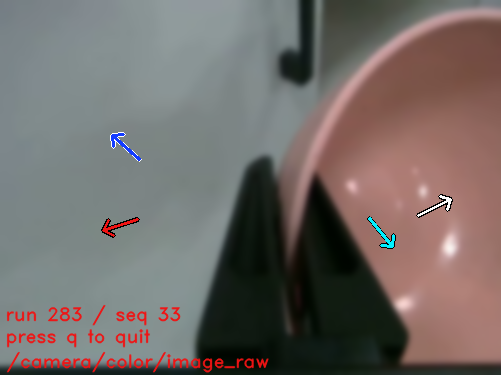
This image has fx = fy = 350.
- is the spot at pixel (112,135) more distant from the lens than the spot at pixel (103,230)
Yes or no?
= no
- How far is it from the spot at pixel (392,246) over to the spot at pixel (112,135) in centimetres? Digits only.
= 13.3
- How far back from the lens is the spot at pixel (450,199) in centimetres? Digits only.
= 15.2
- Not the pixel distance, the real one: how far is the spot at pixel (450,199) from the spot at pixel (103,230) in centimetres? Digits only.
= 16.9
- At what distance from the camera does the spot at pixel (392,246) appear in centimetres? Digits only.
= 15.5
